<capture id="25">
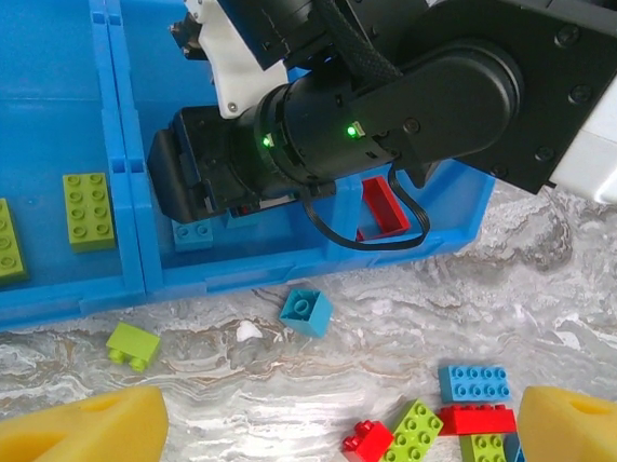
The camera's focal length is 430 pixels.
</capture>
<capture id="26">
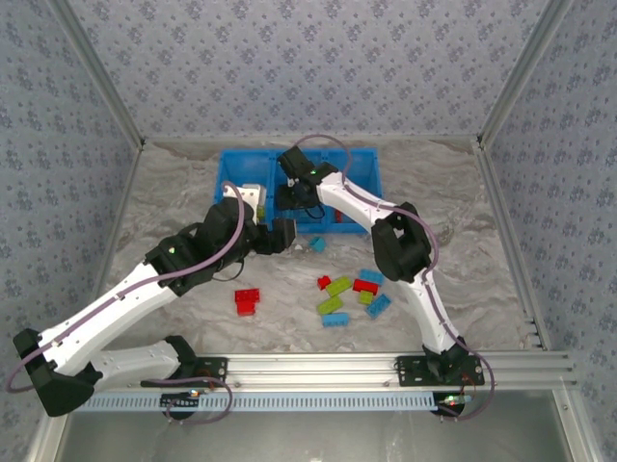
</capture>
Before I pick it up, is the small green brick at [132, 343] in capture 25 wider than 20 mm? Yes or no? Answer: yes
